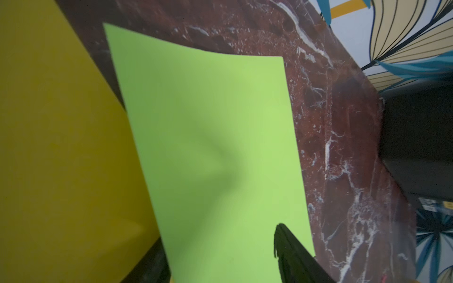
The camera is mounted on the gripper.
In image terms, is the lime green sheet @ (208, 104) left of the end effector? Yes.
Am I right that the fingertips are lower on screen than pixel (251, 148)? Yes.
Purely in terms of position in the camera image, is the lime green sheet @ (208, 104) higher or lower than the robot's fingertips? Higher.
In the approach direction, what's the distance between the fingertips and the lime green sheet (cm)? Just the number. 4.6
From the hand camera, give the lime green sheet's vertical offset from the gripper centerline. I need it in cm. up by 5.9
